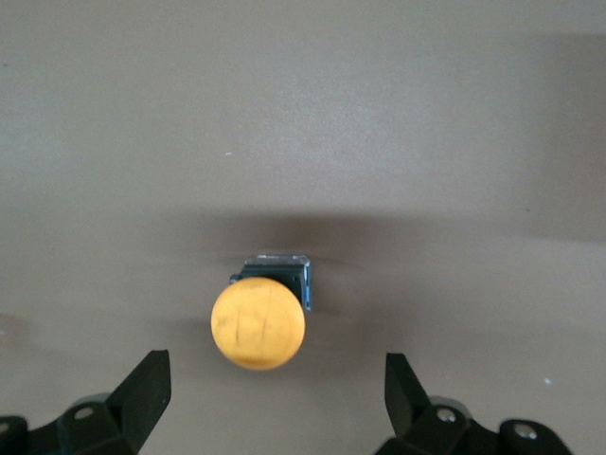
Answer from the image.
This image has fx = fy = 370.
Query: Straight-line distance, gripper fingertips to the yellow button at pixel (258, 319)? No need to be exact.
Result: 3 cm.
